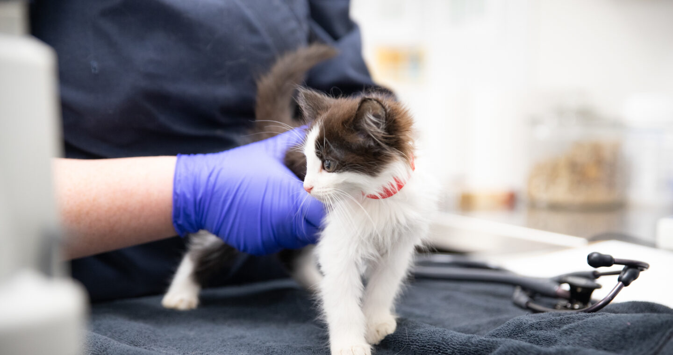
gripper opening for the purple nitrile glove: 4 in
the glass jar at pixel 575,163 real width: 7 in
